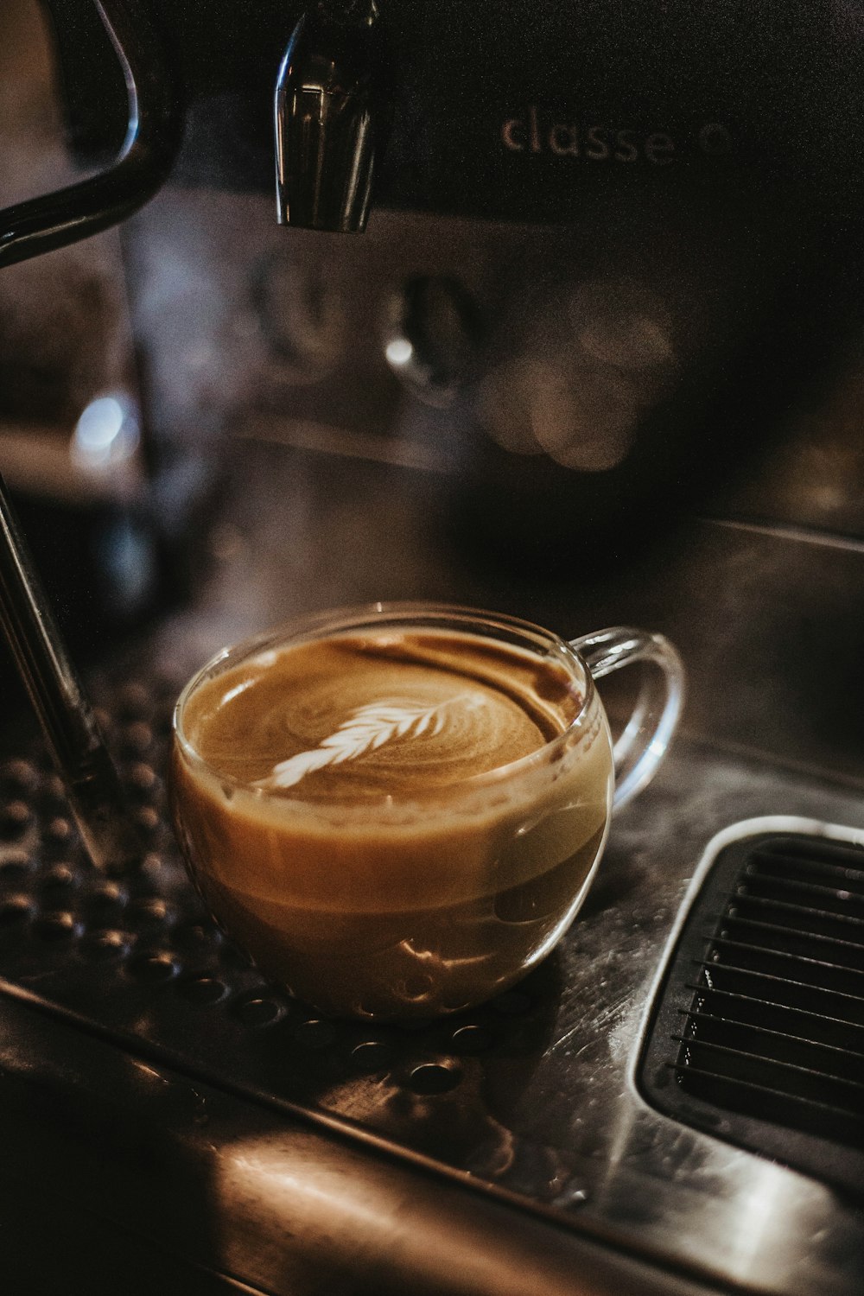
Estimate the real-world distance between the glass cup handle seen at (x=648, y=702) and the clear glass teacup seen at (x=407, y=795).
about 11.0 centimeters
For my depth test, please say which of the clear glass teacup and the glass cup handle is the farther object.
the glass cup handle
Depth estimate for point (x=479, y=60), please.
about 36.9 centimeters
